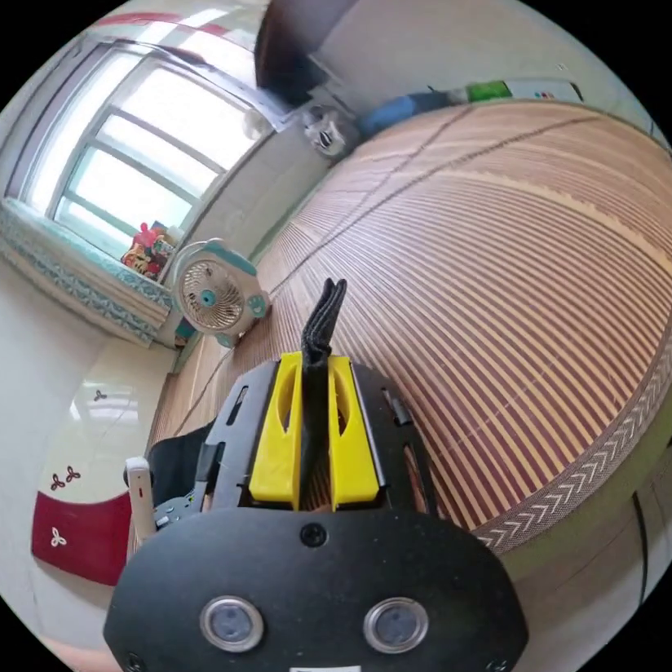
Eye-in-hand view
measured depth of the spot at pixel (x=231, y=362): 679 mm
measured depth of the spot at pixel (x=202, y=295): 613 mm
measured depth of the spot at pixel (x=485, y=385): 184 mm
